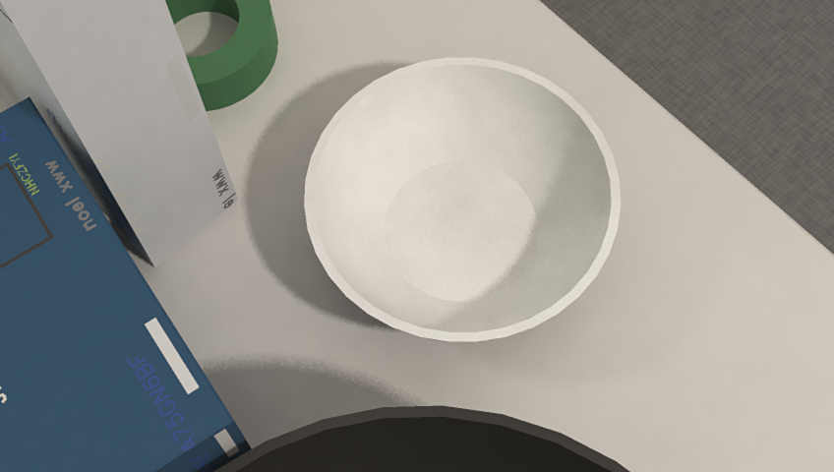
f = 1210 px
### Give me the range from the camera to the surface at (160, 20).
Approximately 32.2 cm

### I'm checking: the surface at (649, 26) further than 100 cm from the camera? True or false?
True

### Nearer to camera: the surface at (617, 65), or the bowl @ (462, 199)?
The bowl @ (462, 199)

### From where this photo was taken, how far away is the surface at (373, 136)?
Approximately 41.7 cm

